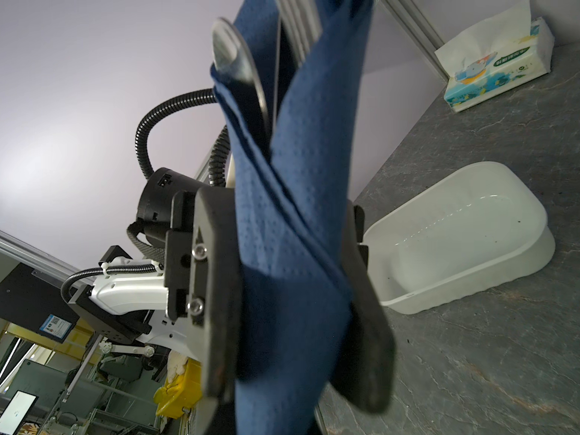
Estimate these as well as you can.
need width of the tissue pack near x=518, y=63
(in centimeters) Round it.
About 7 cm, judging by the image.
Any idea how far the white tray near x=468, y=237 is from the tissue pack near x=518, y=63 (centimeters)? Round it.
I'd say 30 cm.
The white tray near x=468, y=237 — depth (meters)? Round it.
0.40 m from the camera.
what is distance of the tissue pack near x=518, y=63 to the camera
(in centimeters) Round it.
About 43 cm from the camera.
